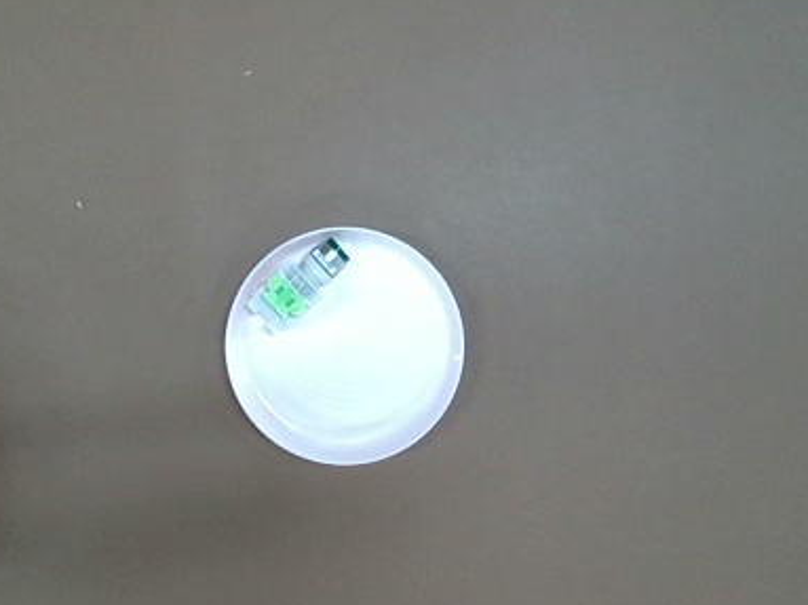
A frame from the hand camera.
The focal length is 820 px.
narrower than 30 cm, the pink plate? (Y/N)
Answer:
Y
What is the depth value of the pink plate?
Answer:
64.5 cm
